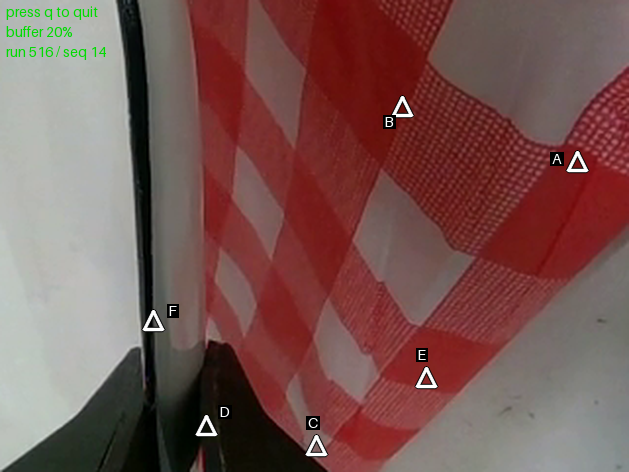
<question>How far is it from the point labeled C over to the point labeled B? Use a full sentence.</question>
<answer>Taking depth into account, the point labeled C and the point labeled B are 0.168m apart.</answer>
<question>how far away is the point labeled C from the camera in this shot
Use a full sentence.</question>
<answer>Measured from the camera, the point labeled C is 0.285m away.</answer>
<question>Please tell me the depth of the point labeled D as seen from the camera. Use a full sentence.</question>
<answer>From the look of it, the point labeled D is 0.102m from the camera.</answer>
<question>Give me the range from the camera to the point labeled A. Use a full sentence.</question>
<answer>From the look of it, the point labeled A is 0.130m from the camera.</answer>
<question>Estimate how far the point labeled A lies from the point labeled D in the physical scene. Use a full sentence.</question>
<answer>The vector from the point labeled D to the point labeled A has a length of 0.073m.</answer>
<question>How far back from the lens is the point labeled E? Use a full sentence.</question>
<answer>The point labeled E sits 0.204m from the camera.</answer>
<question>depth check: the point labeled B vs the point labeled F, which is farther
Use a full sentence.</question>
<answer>Checking the point labeled B against the point labeled F, the farther from the camera turns out to be the point labeled B.</answer>
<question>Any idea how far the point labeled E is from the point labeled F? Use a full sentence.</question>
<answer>The Euclidean distance from the point labeled E to the point labeled F measures 0.104m.</answer>
